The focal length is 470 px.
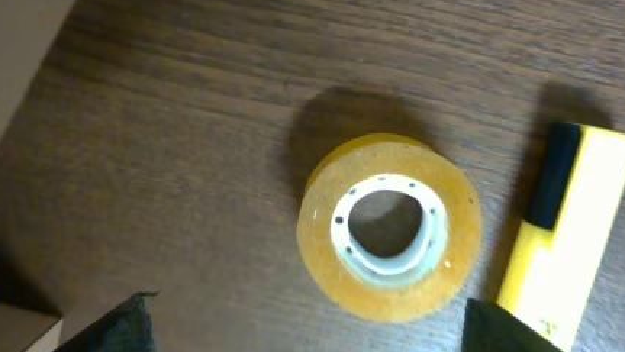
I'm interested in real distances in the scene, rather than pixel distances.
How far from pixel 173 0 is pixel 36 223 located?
9.1cm

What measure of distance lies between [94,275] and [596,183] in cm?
16.8

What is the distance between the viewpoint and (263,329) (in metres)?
0.171

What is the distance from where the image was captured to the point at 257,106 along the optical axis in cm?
15.4

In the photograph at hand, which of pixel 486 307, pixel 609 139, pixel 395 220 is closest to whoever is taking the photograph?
pixel 486 307

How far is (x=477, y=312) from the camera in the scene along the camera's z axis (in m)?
0.090

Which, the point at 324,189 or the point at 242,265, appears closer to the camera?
the point at 324,189

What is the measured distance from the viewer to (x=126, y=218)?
6.44 inches

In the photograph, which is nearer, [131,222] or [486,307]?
[486,307]

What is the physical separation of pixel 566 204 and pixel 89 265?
0.159 metres

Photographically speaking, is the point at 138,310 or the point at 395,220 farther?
the point at 395,220

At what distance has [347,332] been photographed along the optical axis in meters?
0.170

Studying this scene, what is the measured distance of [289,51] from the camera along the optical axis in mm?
150

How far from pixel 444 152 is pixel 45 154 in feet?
0.443

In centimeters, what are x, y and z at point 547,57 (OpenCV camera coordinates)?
(7.5, -3.8, 14.8)

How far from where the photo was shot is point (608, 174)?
0.138 meters

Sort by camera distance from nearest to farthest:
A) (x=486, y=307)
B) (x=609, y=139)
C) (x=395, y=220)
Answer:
(x=486, y=307) < (x=609, y=139) < (x=395, y=220)

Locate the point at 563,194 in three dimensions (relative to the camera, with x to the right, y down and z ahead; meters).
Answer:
(0.075, 0.006, 0.141)

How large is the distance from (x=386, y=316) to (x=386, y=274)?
0.013 metres

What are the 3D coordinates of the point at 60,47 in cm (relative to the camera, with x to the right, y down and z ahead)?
(-8.3, -4.3, 15.2)

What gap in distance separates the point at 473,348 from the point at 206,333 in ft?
0.355

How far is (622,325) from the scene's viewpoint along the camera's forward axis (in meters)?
0.166

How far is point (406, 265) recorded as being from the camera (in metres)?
0.148
